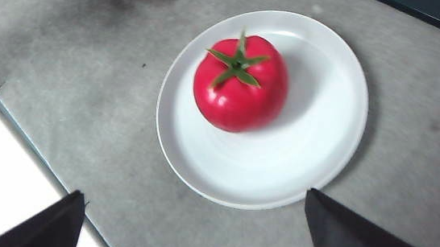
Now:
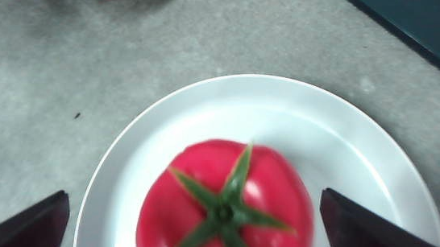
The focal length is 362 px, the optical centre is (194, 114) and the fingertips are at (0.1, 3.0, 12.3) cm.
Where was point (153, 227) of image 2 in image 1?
[201, 77]
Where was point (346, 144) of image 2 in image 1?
[309, 42]
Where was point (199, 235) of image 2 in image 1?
[224, 75]
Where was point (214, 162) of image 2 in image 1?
[229, 45]
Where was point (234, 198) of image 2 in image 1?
[241, 56]
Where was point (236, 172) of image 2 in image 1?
[240, 45]
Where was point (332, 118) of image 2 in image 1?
[298, 29]
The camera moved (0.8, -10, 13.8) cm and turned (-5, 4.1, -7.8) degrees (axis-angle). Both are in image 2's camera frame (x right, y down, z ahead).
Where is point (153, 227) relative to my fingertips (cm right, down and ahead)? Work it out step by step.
In image 1: (201, 77)
Lens distortion: small
With the camera's turn undone = (201, 77) rotated by (5, -4.1, 7.8) degrees = (182, 44)
Disparity in y = 44 - 227 = -183 px
Pixels from centre = 44 - 114 = -70 px
Depth = (focal length · move down - pixels from centre · move ahead) / disparity = (362 · (-10) - (-70) · 13.8) / (-183) = (-3620 - (-966)) / (-183) = -2654 / (-183) = 14.5 cm
Right of the camera = (x - centre x) · depth / focal length = (153 - 194) · 14.5 / 362 = -1.6 cm
Down from the camera = (y - centre y) · depth / focal length = (227 - 114) · 14.5 / 362 = 4.5 cm
Offset = (right, down, depth) - fingertips = (-1.6, 4.5, 14.5) - (0.1, 3.0, 12.3) = (-1.7, 1.5, 2.2) cm
Between the fingers? no
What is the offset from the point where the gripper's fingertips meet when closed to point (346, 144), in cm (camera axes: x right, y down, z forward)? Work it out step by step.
In image 1: (309, 42)
Lens distortion: small
With the camera's turn undone = (309, 42) rotated by (5, -4.1, 7.8) degrees = (294, 25)
Disparity in y = 25 - 144 = -119 px
Pixels from centre = 25 - 114 = -89 px
Depth = (focal length · move down - pixels from centre · move ahead) / disparity = (362 · (-10) - (-89) · 13.8) / (-119) = (-3620 - (-1228.2)) / (-119) = -2391.8 / (-119) = 20.1 cm
Right of the camera = (x - centre x) · depth / focal length = (346 - 194) · 20.1 / 362 = 8.4 cm
Down from the camera = (y - centre y) · depth / focal length = (144 - 114) · 20.1 / 362 = 1.7 cm
Offset = (right, down, depth) - fingertips = (8.4, 1.7, 20.1) - (0.1, 3.0, 12.3) = (8.3, -1.3, 7.8) cm
Between the fingers? no
